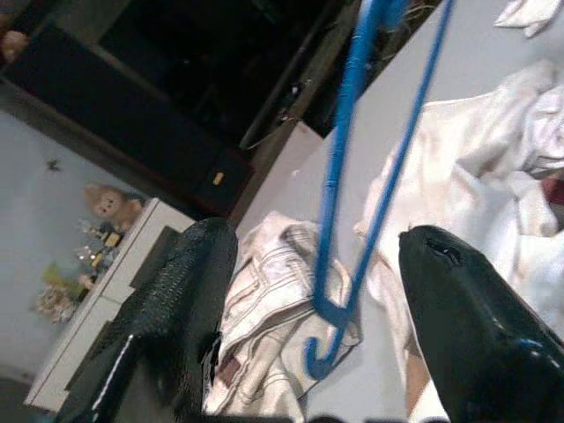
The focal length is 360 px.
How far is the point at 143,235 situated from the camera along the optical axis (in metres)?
1.313

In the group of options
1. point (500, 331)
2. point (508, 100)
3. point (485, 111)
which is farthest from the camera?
point (485, 111)

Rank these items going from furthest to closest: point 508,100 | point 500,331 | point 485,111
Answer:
point 485,111 > point 508,100 > point 500,331

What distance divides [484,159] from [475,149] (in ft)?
0.038

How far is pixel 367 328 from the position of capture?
41.6 cm

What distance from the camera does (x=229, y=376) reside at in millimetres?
485

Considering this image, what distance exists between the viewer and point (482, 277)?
0.231 feet

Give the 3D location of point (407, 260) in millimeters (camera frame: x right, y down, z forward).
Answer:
(34, 13, 99)

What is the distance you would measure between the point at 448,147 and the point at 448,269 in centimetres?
31.6

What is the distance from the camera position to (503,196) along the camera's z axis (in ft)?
0.855

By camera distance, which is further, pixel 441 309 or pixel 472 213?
pixel 472 213

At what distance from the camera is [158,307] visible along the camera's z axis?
6.1cm

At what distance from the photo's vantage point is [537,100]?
339mm

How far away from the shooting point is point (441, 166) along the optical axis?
1.108 feet

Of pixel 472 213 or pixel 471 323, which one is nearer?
pixel 471 323

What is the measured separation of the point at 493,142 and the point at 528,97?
7.2 cm

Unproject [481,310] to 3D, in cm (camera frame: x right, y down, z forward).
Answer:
(3.6, 1.8, 6.5)

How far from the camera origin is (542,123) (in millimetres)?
315

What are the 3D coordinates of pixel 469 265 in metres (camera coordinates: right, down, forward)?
(0.038, 0.011, 0.074)

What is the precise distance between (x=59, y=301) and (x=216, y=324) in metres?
1.710

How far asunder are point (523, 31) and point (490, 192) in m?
0.363

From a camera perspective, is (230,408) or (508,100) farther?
(230,408)

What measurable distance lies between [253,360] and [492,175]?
35.1 cm
